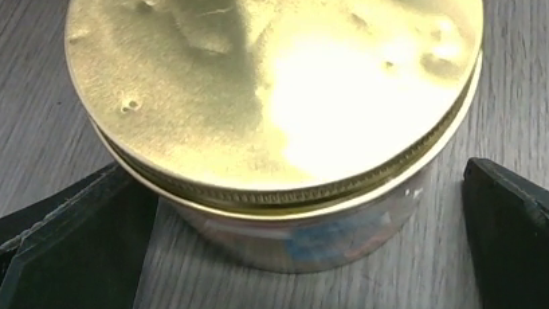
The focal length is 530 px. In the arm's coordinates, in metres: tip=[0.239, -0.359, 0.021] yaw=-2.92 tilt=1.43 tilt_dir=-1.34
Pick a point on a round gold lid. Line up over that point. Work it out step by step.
Round gold lid: at (275, 26)
Going straight down, the gripper lands at: (311, 168)
Gap right in the picture ≈ 0.000 m
Gap up in the picture ≈ 0.001 m
Picture right, in the arm's axes = (cos(yaw), sin(yaw)) = (cos(-2.92), sin(-2.92)) = (-0.976, -0.220)
Picture up, in the arm's axes = (-sin(yaw), cos(yaw)) = (0.220, -0.976)
Move = gap right · picture right + gap up · picture up = 0.000 · (-0.976, -0.220) + 0.001 · (0.220, -0.976) = (0.000, -0.001) m
New position = tip + move = (0.239, -0.359) + (0.000, -0.001) = (0.239, -0.360) m
Length of the move = √(0.000² + (-0.001)²) = 0.001 m
Lined up before moving (within 0.02 m)? 0.001 < 0.02, so yes
